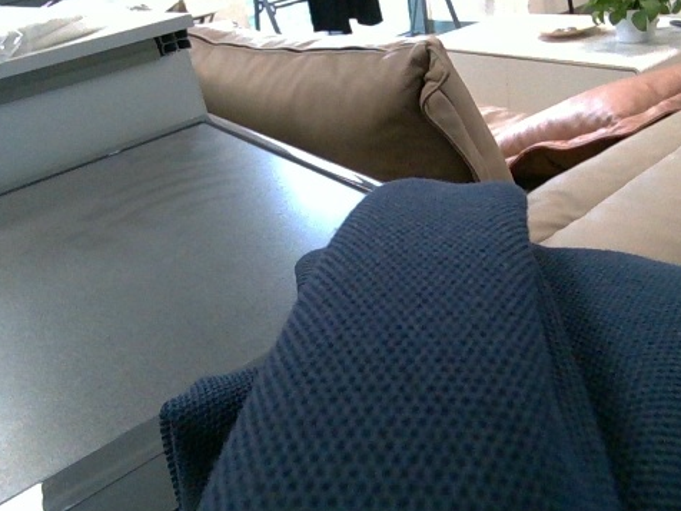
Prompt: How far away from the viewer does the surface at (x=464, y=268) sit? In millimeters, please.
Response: Approx. 69 mm.

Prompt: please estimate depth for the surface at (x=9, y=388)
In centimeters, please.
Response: Approx. 28.4 cm.

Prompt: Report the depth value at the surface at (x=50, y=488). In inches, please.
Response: Approx. 8.7 in.

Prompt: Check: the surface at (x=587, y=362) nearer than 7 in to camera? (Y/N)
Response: Y.

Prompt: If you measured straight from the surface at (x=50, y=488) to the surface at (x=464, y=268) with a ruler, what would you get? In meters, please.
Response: Approx. 0.217 m.

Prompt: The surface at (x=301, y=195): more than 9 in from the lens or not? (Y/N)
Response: Y.

